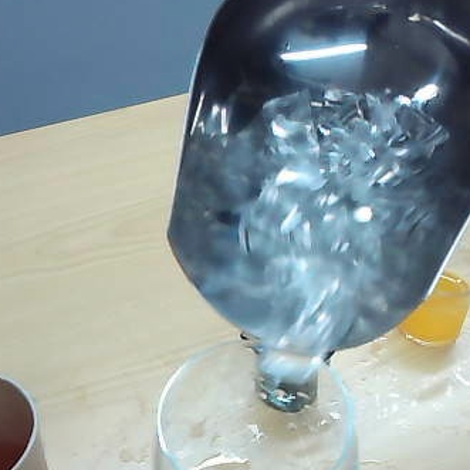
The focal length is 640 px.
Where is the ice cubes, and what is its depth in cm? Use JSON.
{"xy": [314, 217], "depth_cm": 22.5}
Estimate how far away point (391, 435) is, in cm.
43.6
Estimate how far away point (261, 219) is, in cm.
22.5
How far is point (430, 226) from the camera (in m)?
0.219
